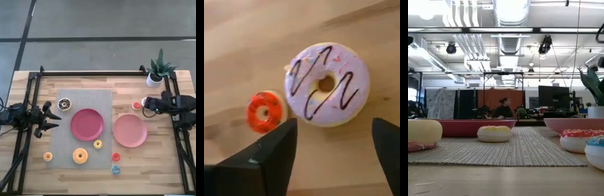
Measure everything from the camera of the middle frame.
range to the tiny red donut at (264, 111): 0.20 metres
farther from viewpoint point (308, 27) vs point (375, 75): Point (308, 27)
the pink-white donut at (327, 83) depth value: 0.18 metres
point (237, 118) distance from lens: 0.24 metres
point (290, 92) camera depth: 0.17 metres
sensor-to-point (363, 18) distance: 0.19 metres
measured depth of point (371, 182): 0.17 metres
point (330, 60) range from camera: 0.16 metres
